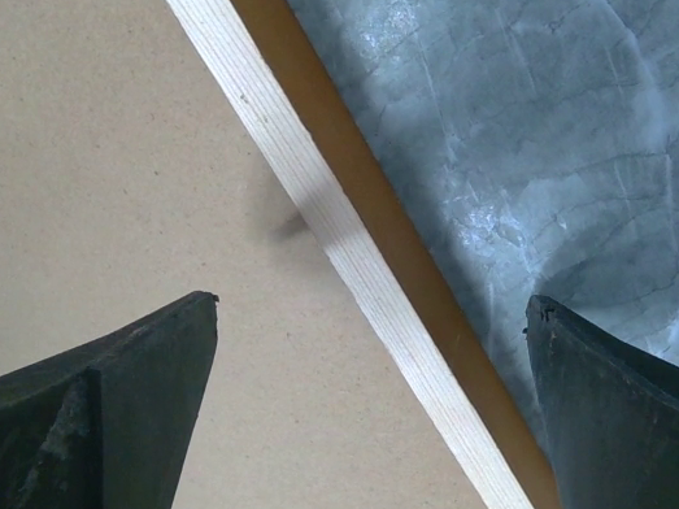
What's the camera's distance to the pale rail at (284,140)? The camera sees the pale rail at (284,140) at a depth of 0.140 meters.
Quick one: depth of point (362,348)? The picture puts point (362,348) at a depth of 0.181 meters.
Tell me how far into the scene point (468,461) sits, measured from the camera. Along the camera's viewing axis, point (468,461) is 0.169 meters out.
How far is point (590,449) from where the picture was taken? From the lens, point (590,449) is about 0.099 meters away.
